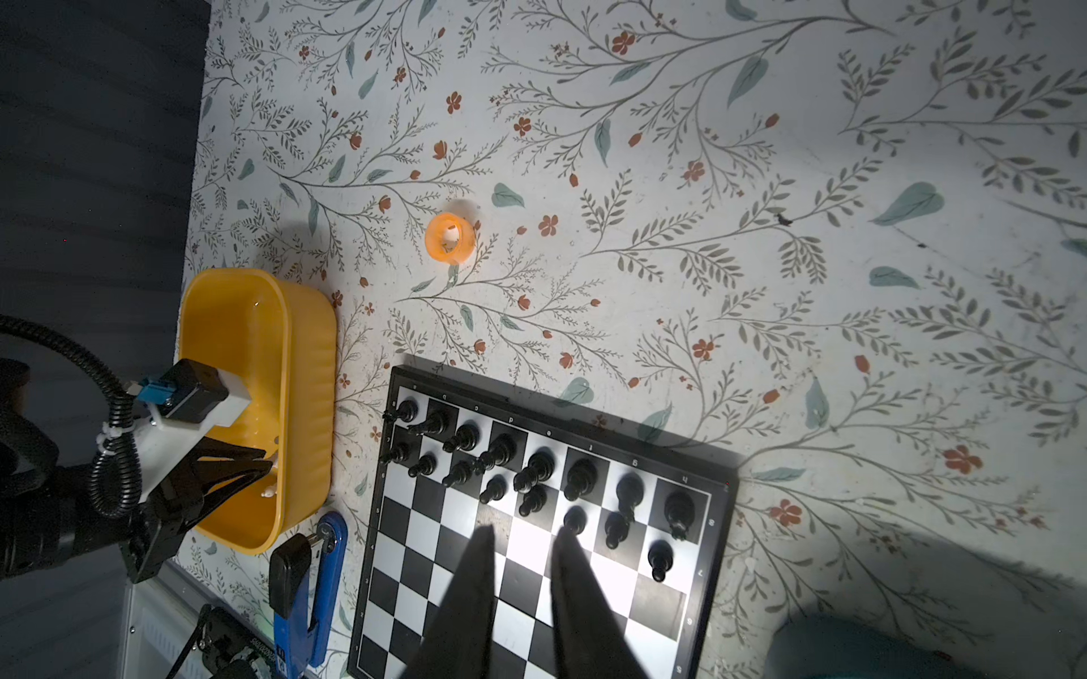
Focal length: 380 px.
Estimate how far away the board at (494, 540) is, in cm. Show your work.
True size ≈ 28.5 cm
Opposite edges: (370, 521), (717, 574)
Size in the image = √((717 − 370)² + (574 − 521)²) = 351 px
Distance = focal length × true size / size in the image = 380 × 28.5 / 351 = 30.9 cm
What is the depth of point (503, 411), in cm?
29.9
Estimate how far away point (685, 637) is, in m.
0.246
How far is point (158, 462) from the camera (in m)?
0.267
